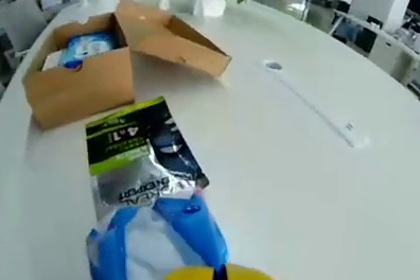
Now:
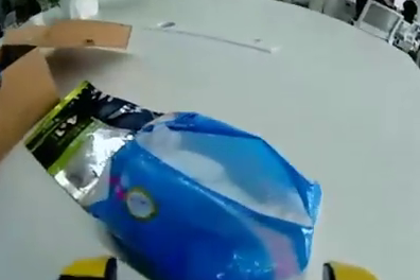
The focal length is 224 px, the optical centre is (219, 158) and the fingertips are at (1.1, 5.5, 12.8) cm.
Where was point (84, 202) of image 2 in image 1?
[100, 214]
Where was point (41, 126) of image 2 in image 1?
[106, 118]
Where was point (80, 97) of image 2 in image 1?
[150, 110]
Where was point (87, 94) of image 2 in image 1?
[157, 112]
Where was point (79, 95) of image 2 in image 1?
[150, 108]
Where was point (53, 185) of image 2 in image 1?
[88, 180]
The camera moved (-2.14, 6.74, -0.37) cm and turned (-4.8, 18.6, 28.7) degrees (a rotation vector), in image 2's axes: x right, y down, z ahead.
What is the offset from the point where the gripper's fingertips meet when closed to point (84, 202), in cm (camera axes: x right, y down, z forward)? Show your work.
In image 1: (100, 214)
Lens distortion: too large to triangulate
Depth by eye ≈ 15.9 cm
Right of the camera ≈ -11.2 cm
Down from the camera ≈ 3.6 cm
From the fingertips = (right, down, depth) - fingertips = (-11.2, 3.6, 15.9) - (1.1, 5.5, 12.8) = (-12.3, -1.9, 3.1) cm
Between the fingers? no
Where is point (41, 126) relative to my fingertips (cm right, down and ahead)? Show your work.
In image 1: (106, 118)
Lens distortion: too large to triangulate
Depth by eye ≈ 21.1 cm
Right of the camera ≈ -22.0 cm
Down from the camera ≈ -4.0 cm
From the fingertips = (right, down, depth) - fingertips = (-22.0, -4.0, 21.1) - (1.1, 5.5, 12.8) = (-23.1, -9.5, 8.3) cm
Between the fingers? no
